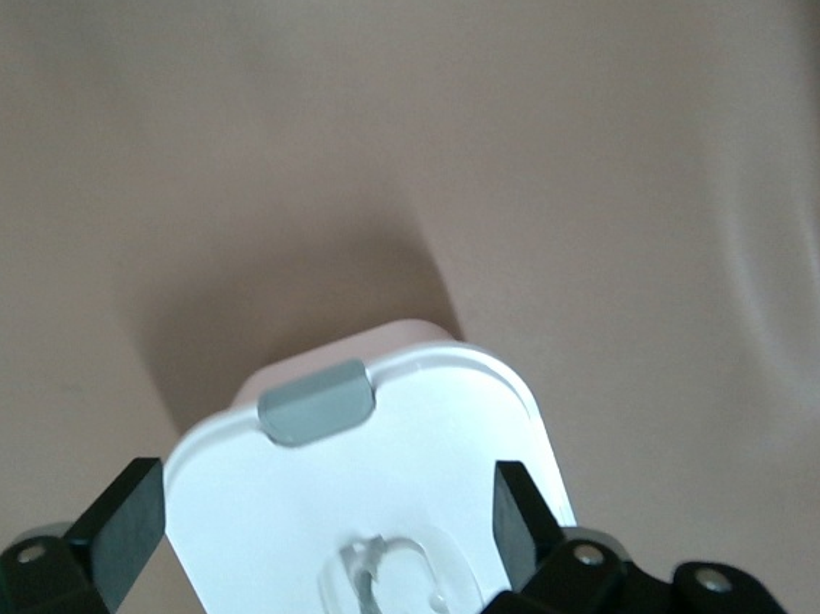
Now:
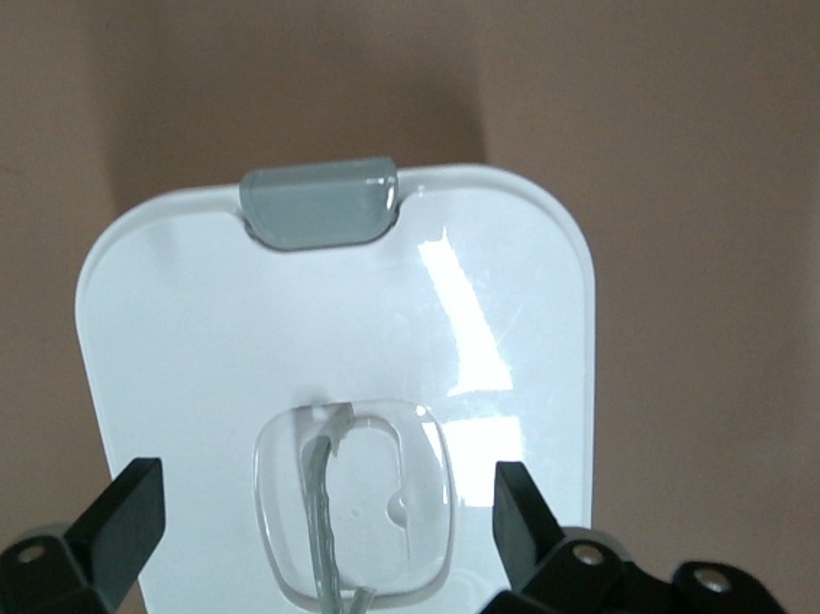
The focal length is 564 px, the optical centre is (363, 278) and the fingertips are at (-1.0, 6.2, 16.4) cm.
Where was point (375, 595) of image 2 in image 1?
out of view
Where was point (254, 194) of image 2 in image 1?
[268, 414]
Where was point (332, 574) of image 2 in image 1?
out of view
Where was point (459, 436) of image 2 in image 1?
[468, 538]
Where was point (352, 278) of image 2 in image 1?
[355, 451]
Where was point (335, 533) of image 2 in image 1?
out of view
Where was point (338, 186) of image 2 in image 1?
[326, 393]
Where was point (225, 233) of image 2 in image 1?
[255, 445]
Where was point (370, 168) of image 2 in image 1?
[346, 373]
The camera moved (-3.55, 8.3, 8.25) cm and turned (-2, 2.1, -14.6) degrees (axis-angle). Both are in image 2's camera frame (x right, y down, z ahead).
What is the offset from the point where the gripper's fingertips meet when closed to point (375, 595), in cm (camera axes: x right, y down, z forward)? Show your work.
Same point in image 1: out of view, so can't triangulate
Estimated depth ~ 30.1 cm
Right of the camera ~ 0.6 cm
Down from the camera ~ 17.1 cm
From the fingertips = (right, down, depth) - fingertips = (0.6, 17.1, 30.1) - (-1.0, 6.2, 16.4) = (1.6, 10.9, 13.7) cm
Would closing now pinch that exact spot? no
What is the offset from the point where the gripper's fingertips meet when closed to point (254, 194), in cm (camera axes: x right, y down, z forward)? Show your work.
Same point in image 1: (268, 414)
Lens distortion: small
Corrected for the turn = (268, 414) rotated by (2, -2.1, 14.6) degrees = (219, 364)
Parallax in y = 364 - 194 = 170 px
Pixels from centre = 364 - 278 = 86 px
Depth = (focal length * move down - pixels from centre * move ahead) / parallax = (564 * 8.3 - 86 * 8.25) / 170 = (4681.2 - 709.5) / 170 = 3971.7 / 170 = 23.4 cm
Right of the camera = (x - centre x) * depth / focal length = (254 - 363) * 23.4 / 564 = -4.5 cm
Down from the camera = (y - centre y) * depth / focal length = (194 - 278) * 23.4 / 564 = -3.5 cm
From the fingertips = (right, down, depth) - fingertips = (-4.5, -3.5, 23.4) - (-1.0, 6.2, 16.4) = (-3.5, -9.7, 7.0) cm
Would closing now pinch that exact spot? no
